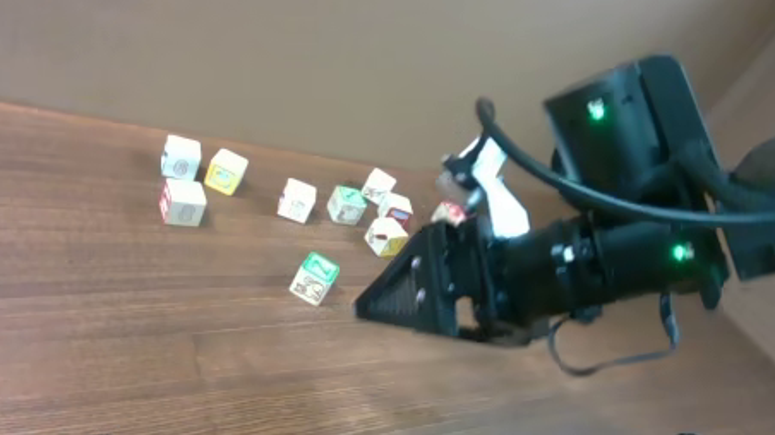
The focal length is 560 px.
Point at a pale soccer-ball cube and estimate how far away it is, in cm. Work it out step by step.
Position in the image: (182, 201)
Endpoints: (160, 200), (204, 205)
Size in pixels = √((204 − 160)² + (205 − 200)²) = 44 px
Real size ≈ 3.7 cm
Distance from the camera = focal length × real size / size in pixels = 560 × 3.7 / 44 = 47.1 cm
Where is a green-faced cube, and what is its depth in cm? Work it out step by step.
Position in the image: (316, 274)
Endpoints: (302, 297), (328, 258)
Size in pixels = √((328 − 302)² + (297 − 258)²) = 47 px
Real size ≈ 4.1 cm
Distance from the camera = focal length × real size / size in pixels = 560 × 4.1 / 47 = 48.9 cm
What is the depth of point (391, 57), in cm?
65.7
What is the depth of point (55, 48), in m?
0.493
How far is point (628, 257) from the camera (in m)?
0.297
